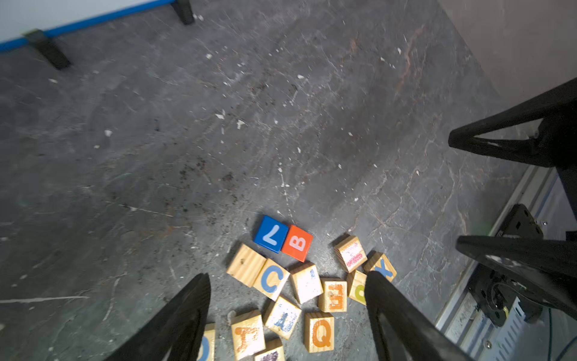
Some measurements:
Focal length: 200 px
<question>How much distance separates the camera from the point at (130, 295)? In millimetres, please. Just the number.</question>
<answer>185</answer>
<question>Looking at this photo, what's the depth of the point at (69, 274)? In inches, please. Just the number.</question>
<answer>6.9</answer>
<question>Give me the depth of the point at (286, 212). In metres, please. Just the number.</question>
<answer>0.243</answer>
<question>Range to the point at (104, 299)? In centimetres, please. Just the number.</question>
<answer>18.0</answer>
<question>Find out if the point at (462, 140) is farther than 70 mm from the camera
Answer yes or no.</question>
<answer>Yes.</answer>
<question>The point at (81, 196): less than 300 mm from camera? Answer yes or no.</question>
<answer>Yes.</answer>
